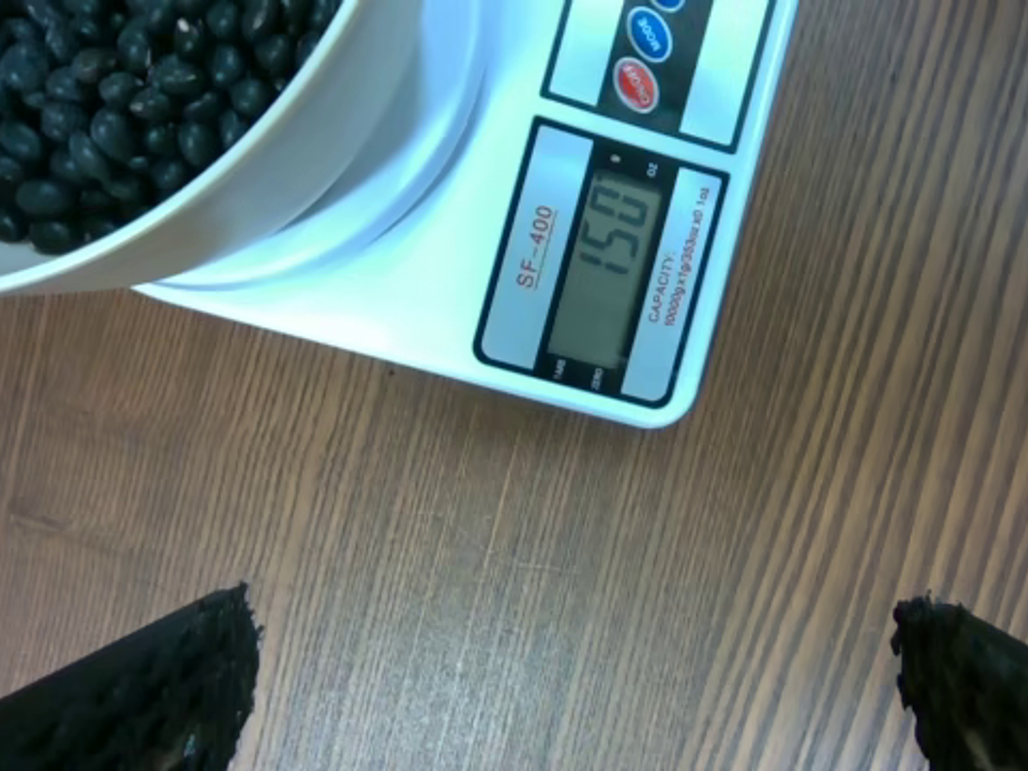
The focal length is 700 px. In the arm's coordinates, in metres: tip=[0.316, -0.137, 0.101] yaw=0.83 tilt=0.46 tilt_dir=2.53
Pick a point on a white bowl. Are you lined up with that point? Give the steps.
White bowl: at (266, 180)
Going straight down, the gripper lands at: (616, 501)
Offset right in the picture ≈ -0.056 m
Offset up in the picture ≈ 0.067 m
Picture right, in the arm's axes = (cos(yaw), sin(yaw)) = (cos(0.83), sin(0.83)) = (0.675, 0.738)
Picture up, in the arm's axes = (-sin(yaw), cos(yaw)) = (-0.738, 0.675)
Move = offset right × picture right + offset up × picture up = -0.056 × (0.675, 0.738) + 0.067 × (-0.738, 0.675) = (-0.087, 0.004) m
Goal = tip + move = (0.316, -0.137) + (-0.087, 0.004) = (0.229, -0.133) m
Distance to move = √((-0.087)² + 0.004²) = 0.087 m
Lined up (within 0.02 m)? 0.087 ≥ 0.02, so no
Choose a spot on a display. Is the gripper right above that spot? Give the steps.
Display: at (620, 217)
Going straight down, the gripper lands at: (616, 501)
Offset right in the picture ≈ 0.001 m
Offset up in the picture ≈ 0.079 m
Picture right, in the arm's axes = (cos(yaw), sin(yaw)) = (cos(0.83), sin(0.83)) = (0.675, 0.738)
Picture up, in the arm's axes = (-sin(yaw), cos(yaw)) = (-0.738, 0.675)
Move = offset right × picture right + offset up × picture up = 0.001 × (0.675, 0.738) + 0.079 × (-0.738, 0.675) = (-0.058, 0.054) m
Goal = tip + move = (0.316, -0.137) + (-0.058, 0.054) = (0.258, -0.083) m
Distance to move = √((-0.058)² + 0.054²) = 0.079 m
Lined up (within 0.02 m)? 0.079 ≥ 0.02, so no
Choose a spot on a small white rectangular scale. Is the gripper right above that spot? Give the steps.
Small white rectangular scale: at (538, 288)
Going straight down, the gripper lands at: (616, 501)
Offset right in the picture ≈ -0.021 m
Offset up in the picture ≈ 0.060 m
Picture right, in the arm's axes = (cos(yaw), sin(yaw)) = (cos(0.83), sin(0.83)) = (0.675, 0.738)
Picture up, in the arm's axes = (-sin(yaw), cos(yaw)) = (-0.738, 0.675)
Move = offset right × picture right + offset up × picture up = -0.021 × (0.675, 0.738) + 0.060 × (-0.738, 0.675) = (-0.058, 0.025) m
Goal = tip + move = (0.316, -0.137) + (-0.058, 0.025) = (0.258, -0.112) m
Distance to move = √((-0.058)² + 0.025²) = 0.063 m
Lined up (within 0.02 m)? 0.063 ≥ 0.02, so no
